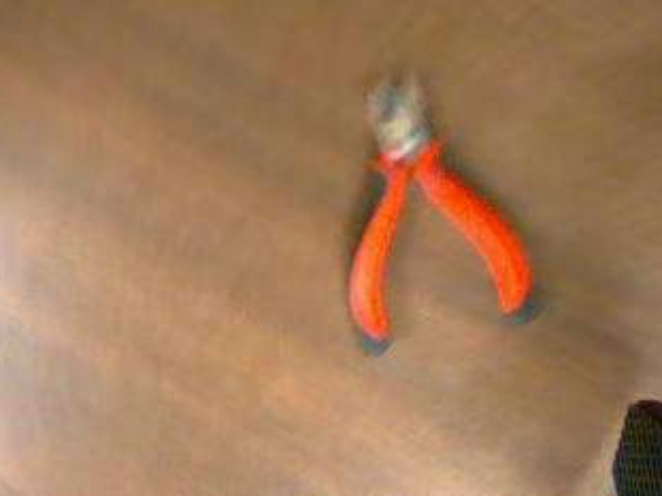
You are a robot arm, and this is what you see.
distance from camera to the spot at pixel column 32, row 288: 30.7 cm
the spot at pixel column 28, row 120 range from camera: 29.4 cm
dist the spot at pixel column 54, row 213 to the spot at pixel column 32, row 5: 9.1 cm
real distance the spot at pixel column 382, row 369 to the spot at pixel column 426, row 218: 6.8 cm
